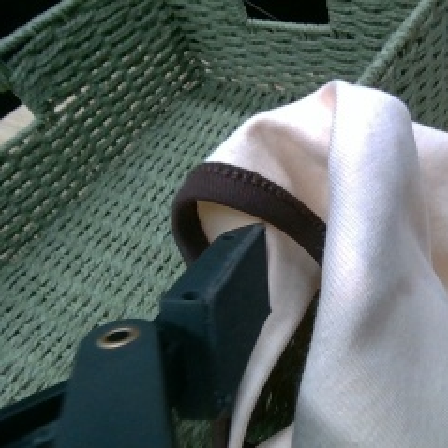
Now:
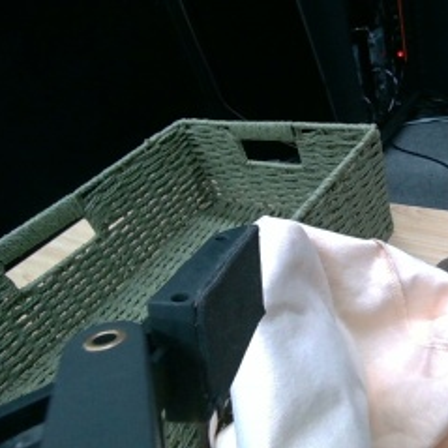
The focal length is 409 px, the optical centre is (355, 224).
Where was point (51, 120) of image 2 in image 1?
out of view
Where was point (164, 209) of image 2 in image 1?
[133, 86]
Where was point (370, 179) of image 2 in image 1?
[442, 45]
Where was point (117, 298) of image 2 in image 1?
[80, 208]
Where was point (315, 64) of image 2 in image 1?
out of view
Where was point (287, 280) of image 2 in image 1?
[398, 222]
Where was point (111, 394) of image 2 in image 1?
on the gripper
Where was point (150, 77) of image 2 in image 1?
out of view
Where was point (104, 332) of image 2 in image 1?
on the gripper
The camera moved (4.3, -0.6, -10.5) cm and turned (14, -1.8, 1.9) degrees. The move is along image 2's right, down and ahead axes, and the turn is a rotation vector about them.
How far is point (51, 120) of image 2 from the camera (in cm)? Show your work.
Same point in image 1: out of view, so can't triangulate
Estimated depth ≈ 115.3 cm
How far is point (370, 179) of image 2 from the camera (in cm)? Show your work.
Same point in image 1: (442, 45)
Lens distortion: small
Corrected for the turn = (442, 45) rotated by (-14, 1.8, -1.9) degrees = (445, 151)
Parallax in x = 445 − 370 = 75 px
Pixels from centre = 445 − 355 = 90 px
Depth = (focal length × move right − pixels from centre × move ahead) ÷ parallax = (409 × 4.3 − 90 × (-10.5)) ÷ 75 = (1758.7 − (-945)) ÷ 75 = 2703.7 ÷ 75 = 36.0 cm
